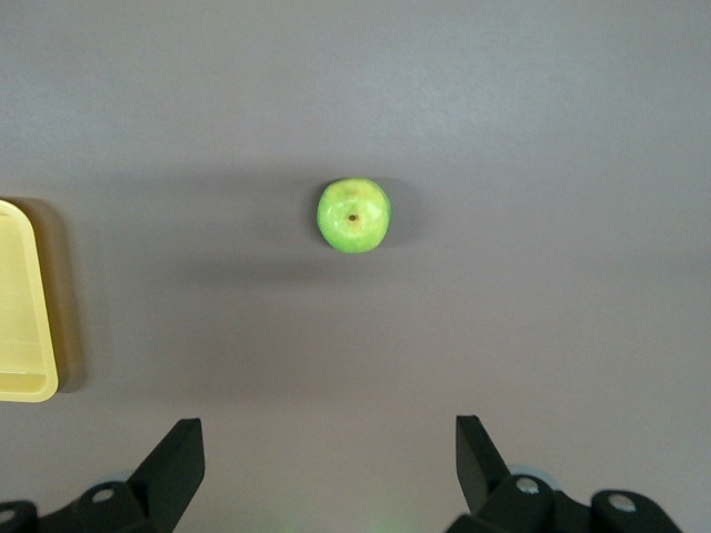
The distance of the spot at (572, 204) from the apple @ (353, 217) is about 10.2 inches.
As the crow flies, the tray @ (22, 301) to the spot at (328, 448) is 17.4 inches.
A string stretched from the spot at (413, 167) to the spot at (529, 425) would measure 15.2 inches.
The apple @ (353, 217) lies at roughly 17.3 inches from the camera.
The spot at (572, 204) is at a depth of 19.5 inches.
